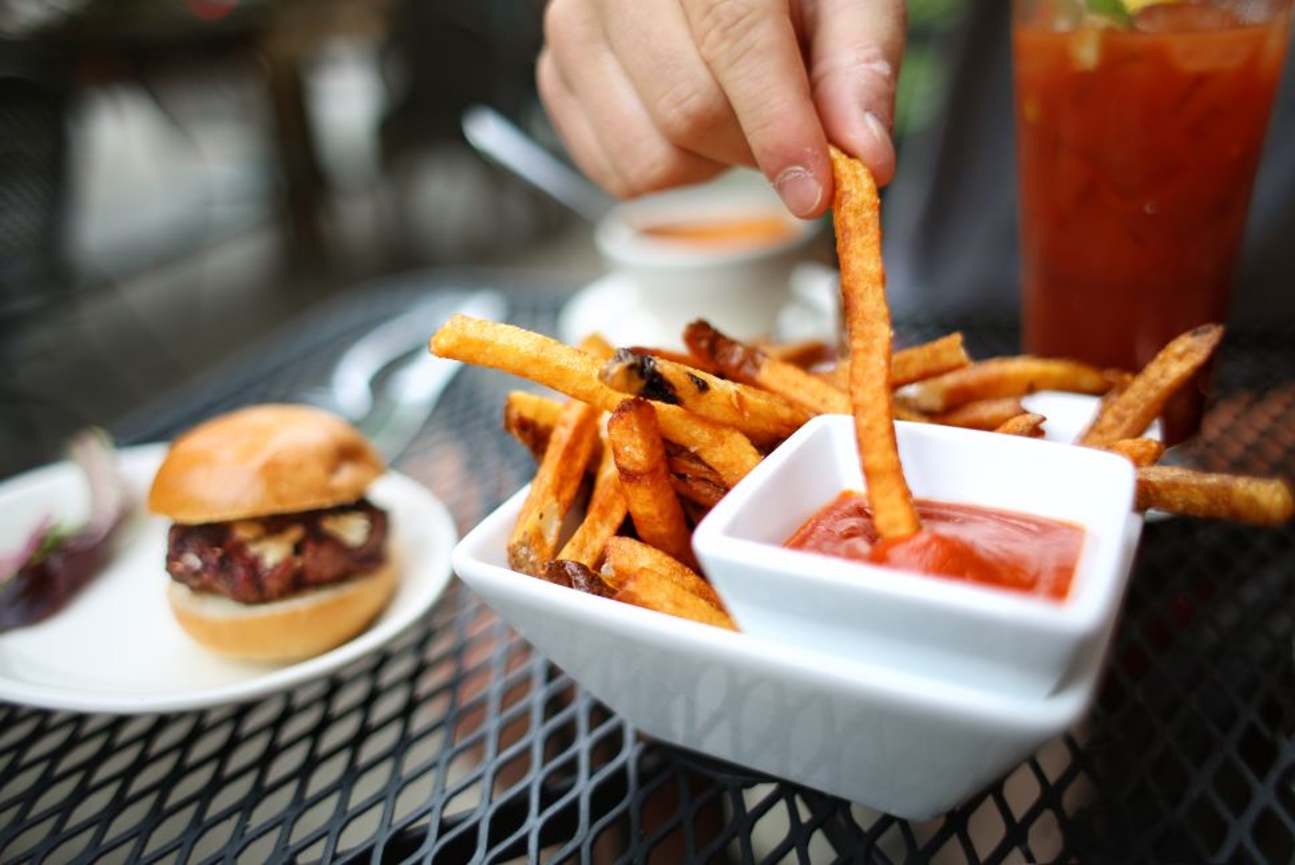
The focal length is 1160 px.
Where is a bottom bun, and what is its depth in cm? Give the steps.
Pixel: (285, 619)
Edge pixels: (183, 627), (389, 600)
Apparent span = √((389 - 183)² + (627 - 600)²) = 208 px
Physical span ≈ 6.1 cm
Depth = focal length × physical span / apparent span = 1160 × 6.1 / 208 = 34.0 cm
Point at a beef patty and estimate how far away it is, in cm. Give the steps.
Pixel: (278, 552)
Edge pixels: (166, 565), (385, 538)
Apparent span = √((385 - 166)² + (565 - 538)²) = 221 px
Physical span ≈ 6.7 cm
Depth = focal length × physical span / apparent span = 1160 × 6.7 / 221 = 35.2 cm
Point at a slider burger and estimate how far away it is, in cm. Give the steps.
Pixel: (274, 532)
Edge pixels: (248, 409), (299, 658)
Apparent span = √((299 - 248)² + (658 - 409)²) = 254 px
Physical span ≈ 7.7 cm
Depth = focal length × physical span / apparent span = 1160 × 7.7 / 254 = 35.2 cm
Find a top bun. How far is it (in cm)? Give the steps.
Pixel: (264, 466)
Edge pixels: (154, 482), (373, 450)
Apparent span = √((373 - 154)² + (482 - 450)²) = 221 px
Physical span ≈ 6.7 cm
Depth = focal length × physical span / apparent span = 1160 × 6.7 / 221 = 35.2 cm
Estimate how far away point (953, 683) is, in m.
0.215
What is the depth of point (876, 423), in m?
0.233
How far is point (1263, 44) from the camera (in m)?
0.333
